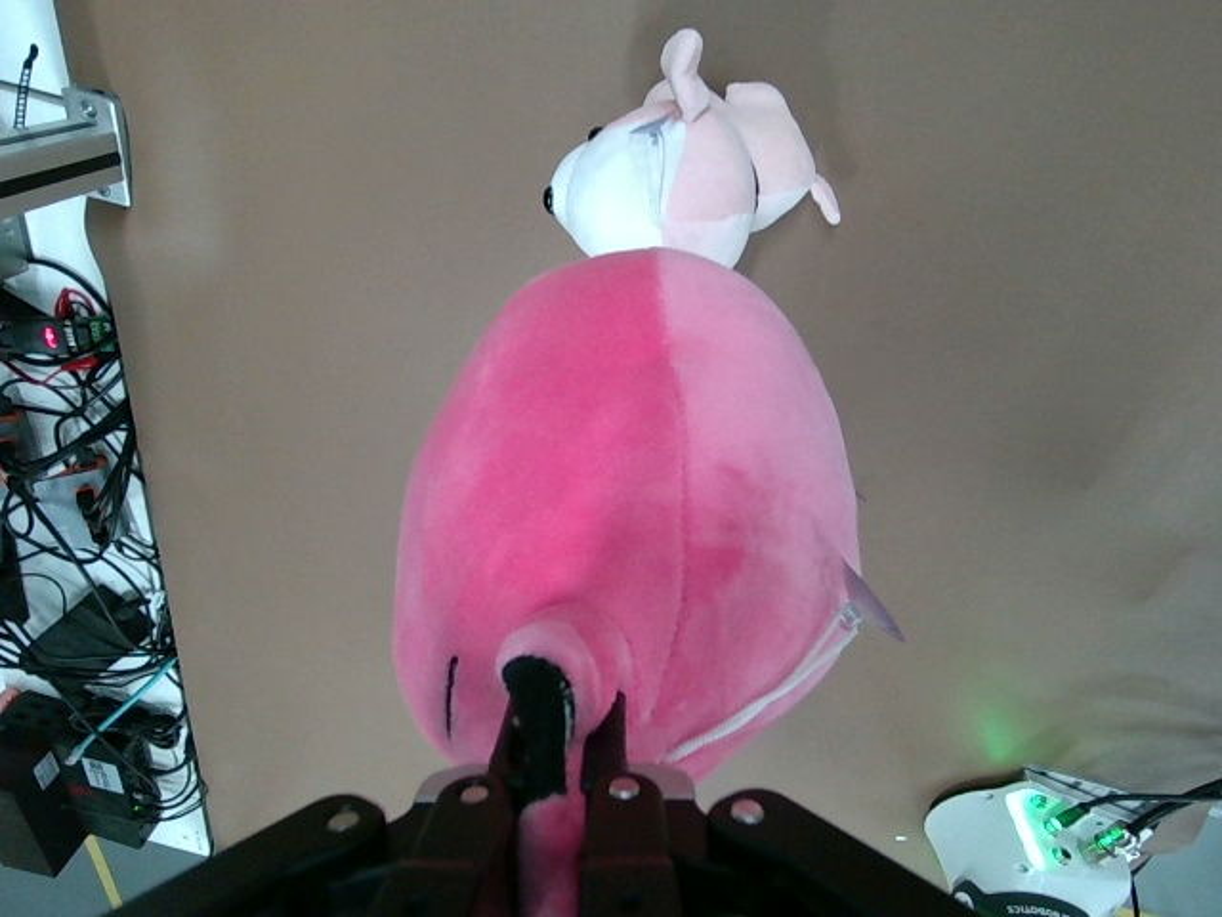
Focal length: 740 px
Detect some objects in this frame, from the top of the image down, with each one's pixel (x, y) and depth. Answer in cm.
black power adapter: [14, 602], 91.4 cm
black power adapter: [104, 627], 91.6 cm

